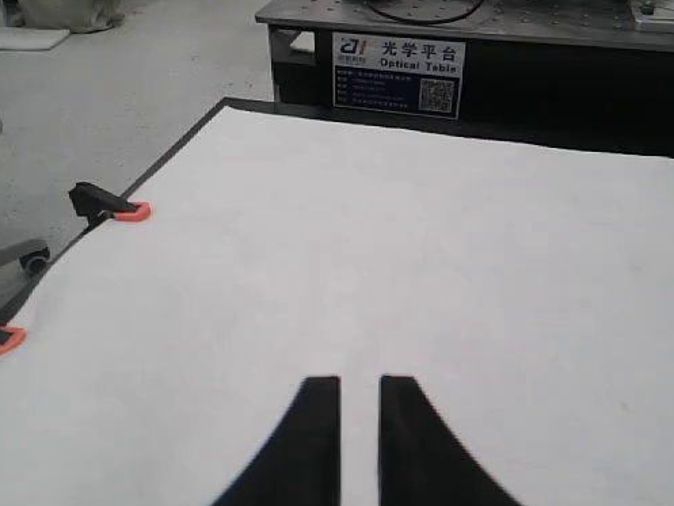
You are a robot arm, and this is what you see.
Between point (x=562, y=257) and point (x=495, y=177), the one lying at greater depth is point (x=495, y=177).
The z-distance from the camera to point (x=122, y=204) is 17.3in.
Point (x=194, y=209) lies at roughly 17.2in from the camera.
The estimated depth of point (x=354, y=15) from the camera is 24.9in.
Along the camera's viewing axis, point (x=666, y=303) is 13.8in out.
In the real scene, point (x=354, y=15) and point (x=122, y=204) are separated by 12.3in, point to point.
